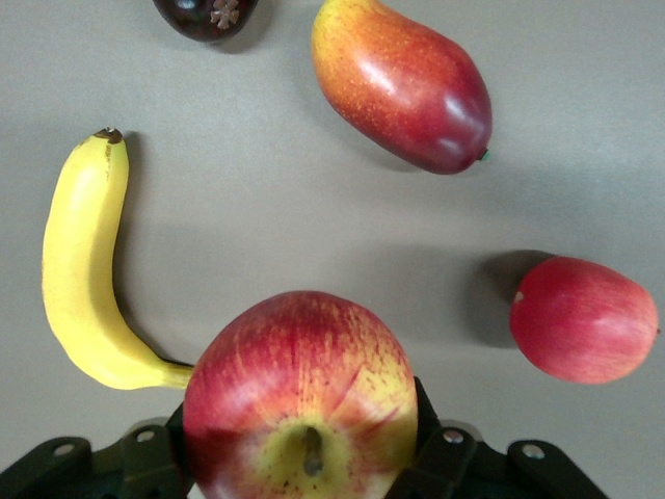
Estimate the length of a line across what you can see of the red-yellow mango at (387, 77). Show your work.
Physical size ≈ 11.4 cm
Edge pixels: (311, 35), (491, 135)
Apparent size = √((491 - 311)² + (135 - 35)²) = 206 px
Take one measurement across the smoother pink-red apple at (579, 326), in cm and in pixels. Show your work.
Physical size ≈ 7.2 cm
Edge pixels: (555, 376), (609, 268)
Apparent size = √((609 - 555)² + (376 - 268)²) = 121 px
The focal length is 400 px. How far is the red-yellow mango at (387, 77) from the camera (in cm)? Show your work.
Depth = focal length × physical size / apparent size = 400 × 11.4 / 206 = 22.1 cm
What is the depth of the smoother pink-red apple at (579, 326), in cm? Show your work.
Depth = focal length × physical size / apparent size = 400 × 7.2 / 121 = 23.8 cm
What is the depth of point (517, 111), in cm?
25.9
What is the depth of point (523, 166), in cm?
26.8
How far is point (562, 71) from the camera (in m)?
0.25
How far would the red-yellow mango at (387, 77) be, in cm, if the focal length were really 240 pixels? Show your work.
Depth = focal length × physical size / apparent size = 240 × 11.4 / 206 = 13.3 cm
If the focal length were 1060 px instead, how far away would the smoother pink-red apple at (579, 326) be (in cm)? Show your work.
Depth = focal length × physical size / apparent size = 1060 × 7.2 / 121 = 63.1 cm
